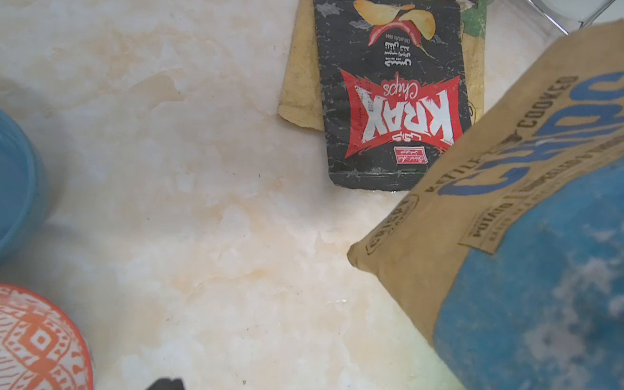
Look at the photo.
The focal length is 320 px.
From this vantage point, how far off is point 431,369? That's 267 mm.
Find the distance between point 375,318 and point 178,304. Somewhere around 157 mm.
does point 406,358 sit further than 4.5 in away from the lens yes
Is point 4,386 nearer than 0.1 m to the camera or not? no
